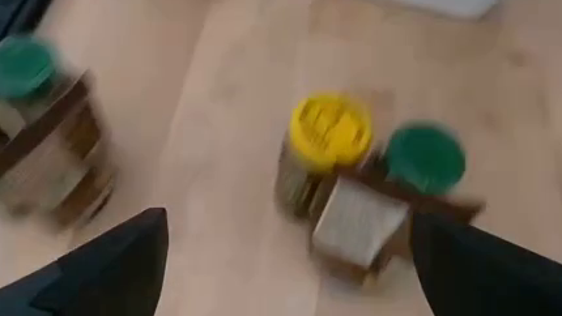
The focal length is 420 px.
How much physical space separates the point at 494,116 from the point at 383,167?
206 mm

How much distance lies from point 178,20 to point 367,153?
0.850ft

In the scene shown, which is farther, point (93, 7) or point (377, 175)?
point (93, 7)

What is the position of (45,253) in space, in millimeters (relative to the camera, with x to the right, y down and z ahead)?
(-174, 71, 298)

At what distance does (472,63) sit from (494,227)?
164 millimetres

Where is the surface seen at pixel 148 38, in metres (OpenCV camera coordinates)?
(-0.128, -0.115, 0.397)

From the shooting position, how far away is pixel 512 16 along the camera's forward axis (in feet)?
1.48

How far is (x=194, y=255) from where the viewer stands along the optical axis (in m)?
0.31

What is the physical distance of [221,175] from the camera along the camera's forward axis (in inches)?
13.40

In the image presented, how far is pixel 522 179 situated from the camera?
0.36 metres

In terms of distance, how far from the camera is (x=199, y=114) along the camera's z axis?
1.197 ft

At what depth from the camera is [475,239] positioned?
8.7 cm

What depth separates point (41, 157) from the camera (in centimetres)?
23.5

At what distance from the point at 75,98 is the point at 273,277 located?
0.18m

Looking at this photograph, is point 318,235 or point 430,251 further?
point 318,235

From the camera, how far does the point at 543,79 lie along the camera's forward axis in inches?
16.39

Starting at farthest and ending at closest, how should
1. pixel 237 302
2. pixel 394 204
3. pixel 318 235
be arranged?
pixel 237 302 > pixel 318 235 > pixel 394 204
